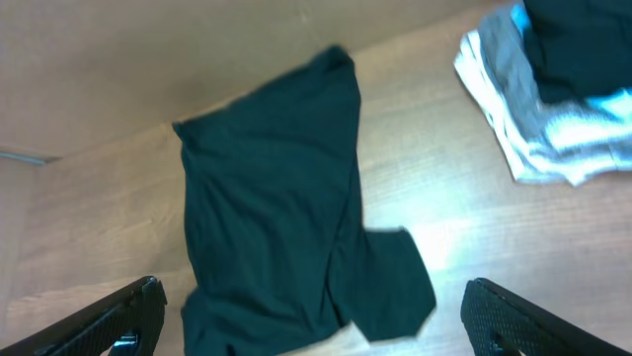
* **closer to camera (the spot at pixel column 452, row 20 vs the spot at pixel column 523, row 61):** spot at pixel column 523, row 61
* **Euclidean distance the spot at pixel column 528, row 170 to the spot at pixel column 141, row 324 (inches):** 20
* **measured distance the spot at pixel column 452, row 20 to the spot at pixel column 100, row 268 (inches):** 37
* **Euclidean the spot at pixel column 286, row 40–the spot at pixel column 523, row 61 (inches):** 15
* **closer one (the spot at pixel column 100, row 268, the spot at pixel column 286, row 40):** spot at pixel column 286, row 40
